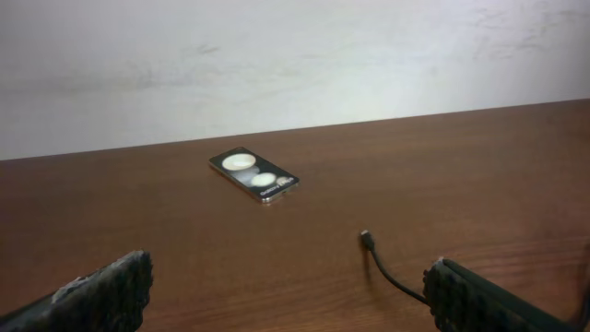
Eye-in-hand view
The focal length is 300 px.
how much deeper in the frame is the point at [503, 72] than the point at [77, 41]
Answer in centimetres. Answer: 14.2 cm.
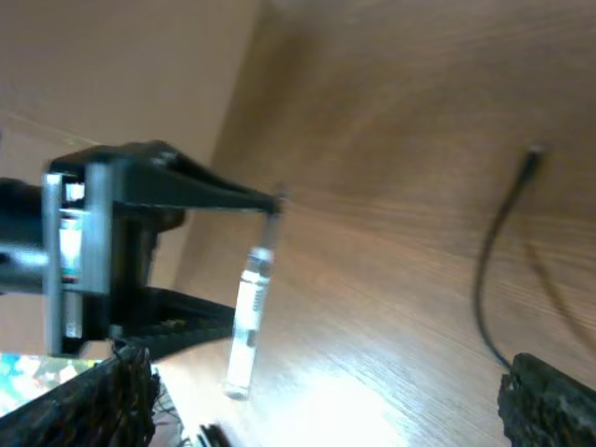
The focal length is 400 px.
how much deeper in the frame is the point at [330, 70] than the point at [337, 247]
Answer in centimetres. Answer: 10.9 cm.
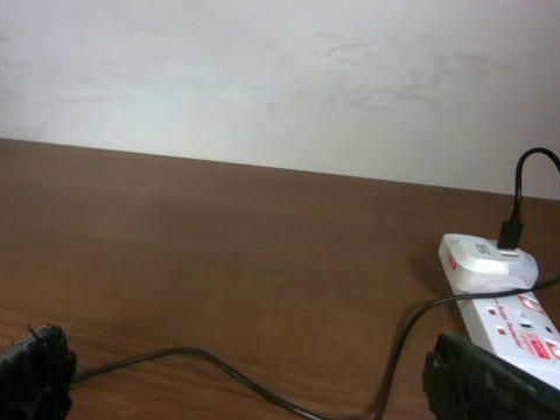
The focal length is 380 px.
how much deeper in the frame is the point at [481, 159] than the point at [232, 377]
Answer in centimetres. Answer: 31.0 cm.
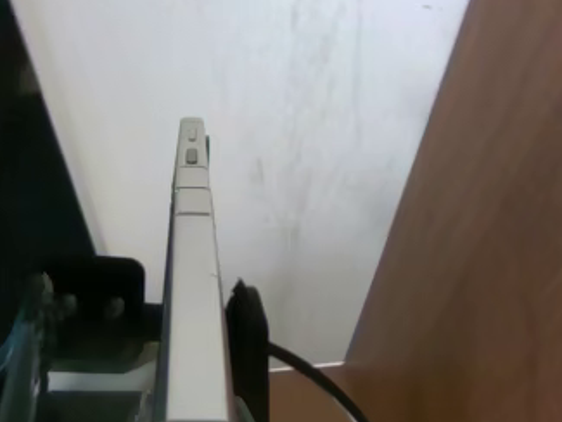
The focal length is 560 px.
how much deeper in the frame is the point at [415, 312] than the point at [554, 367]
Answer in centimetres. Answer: 25.4 cm.
